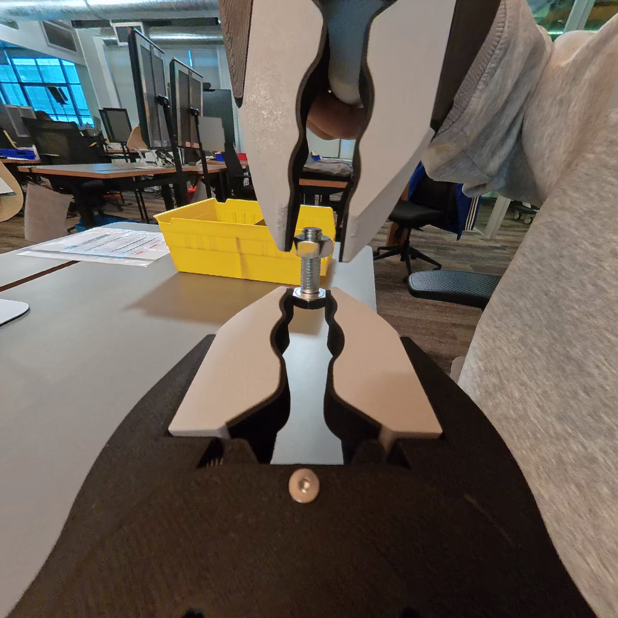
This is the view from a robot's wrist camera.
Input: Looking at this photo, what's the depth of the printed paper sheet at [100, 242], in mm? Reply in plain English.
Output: The camera sees the printed paper sheet at [100, 242] at a depth of 618 millimeters.
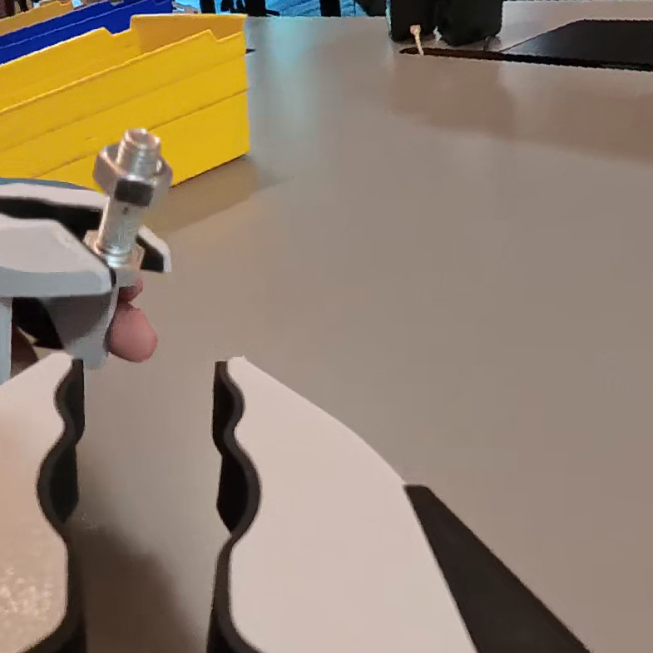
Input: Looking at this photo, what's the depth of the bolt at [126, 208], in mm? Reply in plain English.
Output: The camera sees the bolt at [126, 208] at a depth of 159 millimeters.
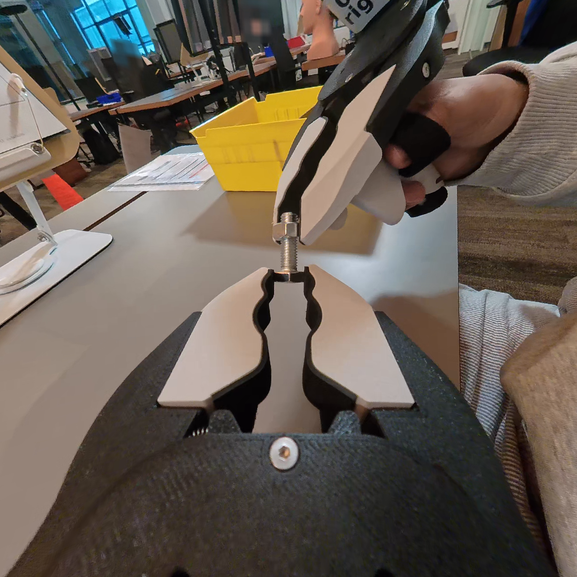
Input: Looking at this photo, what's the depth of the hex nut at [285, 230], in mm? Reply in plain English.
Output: The camera sees the hex nut at [285, 230] at a depth of 125 millimeters.
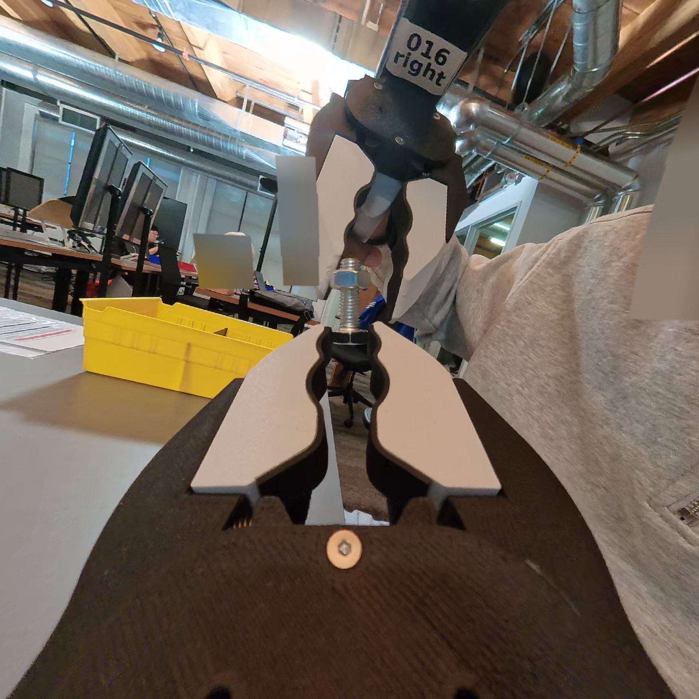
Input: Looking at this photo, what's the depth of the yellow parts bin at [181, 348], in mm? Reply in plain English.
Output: The camera sees the yellow parts bin at [181, 348] at a depth of 423 millimeters.
